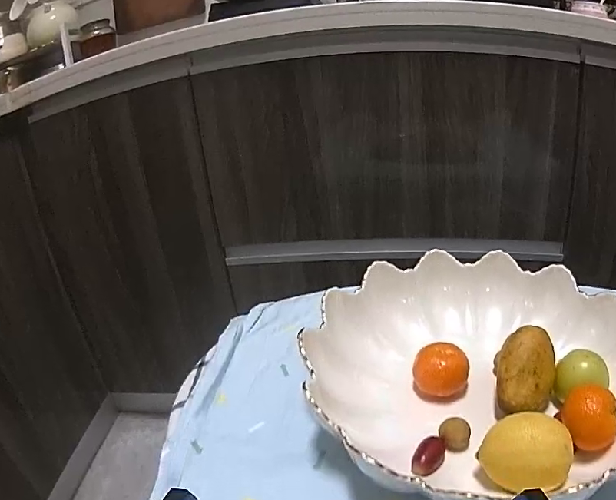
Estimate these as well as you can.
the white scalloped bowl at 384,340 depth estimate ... 40.7 cm
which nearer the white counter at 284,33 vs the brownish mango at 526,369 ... the brownish mango
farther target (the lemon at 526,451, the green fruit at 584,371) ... the green fruit
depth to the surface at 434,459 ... 28.3 cm
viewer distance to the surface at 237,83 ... 69.8 cm
